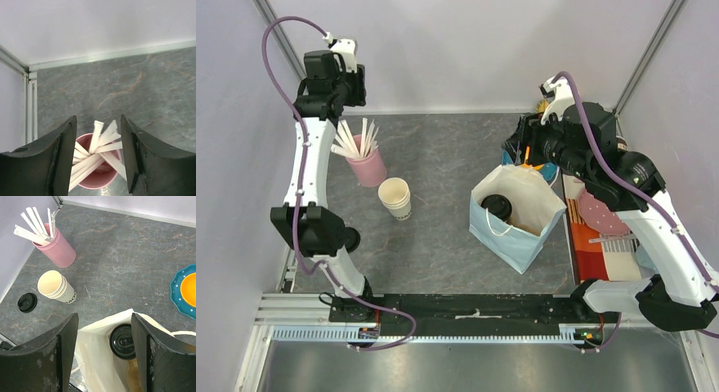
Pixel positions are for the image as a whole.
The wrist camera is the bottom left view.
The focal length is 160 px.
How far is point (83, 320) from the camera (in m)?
0.596
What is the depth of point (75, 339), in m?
0.134
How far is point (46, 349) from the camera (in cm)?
7.2
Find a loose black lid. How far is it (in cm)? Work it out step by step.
Location: (27, 303)
Edges: (21, 311), (33, 293)
Apparent span = sqrt((33 - 21)^2 + (311 - 293)^2) = 22 px
Actual span ≈ 8.8 cm
Depth = focal length * actual span / apparent span = 160 * 8.8 / 22 = 64.0 cm
